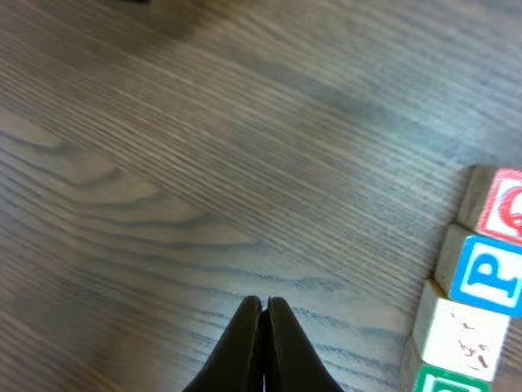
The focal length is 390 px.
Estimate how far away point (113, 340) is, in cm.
23.6
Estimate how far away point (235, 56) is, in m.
0.210
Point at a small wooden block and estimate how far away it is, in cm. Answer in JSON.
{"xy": [515, 206], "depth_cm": 15.8}
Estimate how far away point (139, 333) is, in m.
0.232
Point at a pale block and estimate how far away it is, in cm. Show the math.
Pixel: (459, 332)
Edge pixels: (448, 368), (467, 306)
Apparent size = √((467 − 448)² + (368 − 306)²) = 65 px
Real size ≈ 2.9 cm
Distance from the camera = focal length × real size ÷ apparent size = 390 × 2.9 ÷ 65 = 17.4 cm
